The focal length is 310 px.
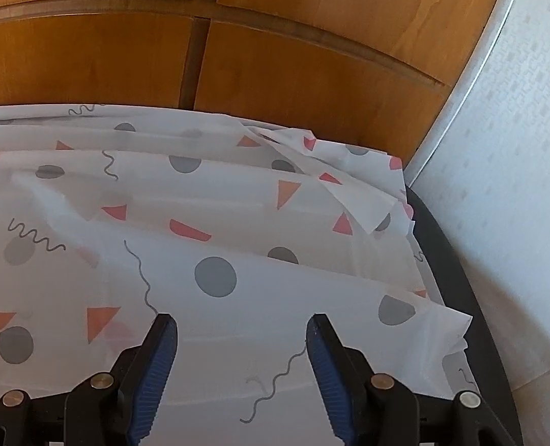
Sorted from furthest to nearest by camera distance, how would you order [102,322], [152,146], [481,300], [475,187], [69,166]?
[475,187] > [481,300] > [152,146] > [69,166] > [102,322]

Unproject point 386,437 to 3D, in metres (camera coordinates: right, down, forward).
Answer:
(0.027, 0.048, 0.056)

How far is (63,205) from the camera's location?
0.220 m

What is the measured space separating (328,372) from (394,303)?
146 millimetres

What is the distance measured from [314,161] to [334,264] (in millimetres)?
128

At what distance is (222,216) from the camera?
0.939 ft

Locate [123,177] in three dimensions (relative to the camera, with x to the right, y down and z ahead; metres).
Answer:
(-0.137, -0.043, 0.260)

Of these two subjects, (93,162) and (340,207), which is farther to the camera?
(340,207)

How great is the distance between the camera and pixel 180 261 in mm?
217

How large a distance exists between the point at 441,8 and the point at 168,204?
0.437 meters

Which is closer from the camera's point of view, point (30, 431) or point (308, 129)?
point (30, 431)

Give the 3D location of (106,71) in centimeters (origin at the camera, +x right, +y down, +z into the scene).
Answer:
(-19.3, -18.3, 30.1)

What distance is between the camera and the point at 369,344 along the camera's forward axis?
21.9 cm

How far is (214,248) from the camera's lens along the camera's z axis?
0.220m

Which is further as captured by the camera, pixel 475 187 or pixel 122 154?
pixel 475 187

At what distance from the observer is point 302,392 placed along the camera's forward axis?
0.655 ft

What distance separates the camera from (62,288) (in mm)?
194

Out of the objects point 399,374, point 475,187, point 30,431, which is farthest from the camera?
point 475,187

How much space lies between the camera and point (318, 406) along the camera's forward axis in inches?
7.72

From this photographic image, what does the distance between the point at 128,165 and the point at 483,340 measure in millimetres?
442

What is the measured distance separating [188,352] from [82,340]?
77mm

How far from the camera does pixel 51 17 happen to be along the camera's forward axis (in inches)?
8.89

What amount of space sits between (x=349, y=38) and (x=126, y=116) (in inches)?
11.55
